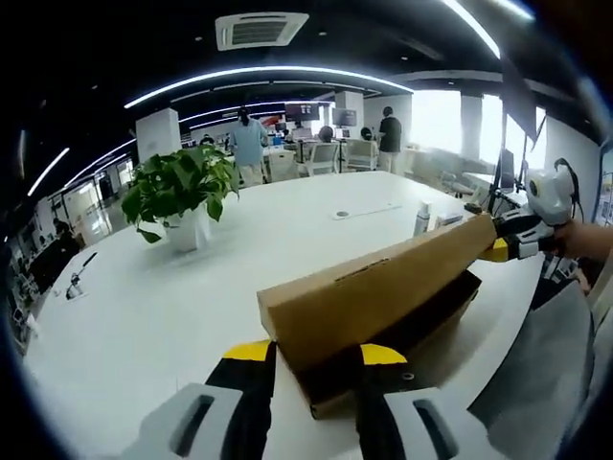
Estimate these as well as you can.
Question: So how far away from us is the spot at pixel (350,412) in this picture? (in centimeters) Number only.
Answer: 18.3

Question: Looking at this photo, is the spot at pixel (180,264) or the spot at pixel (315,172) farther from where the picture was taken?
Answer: spot at pixel (315,172)

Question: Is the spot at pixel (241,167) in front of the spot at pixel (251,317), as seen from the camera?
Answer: No

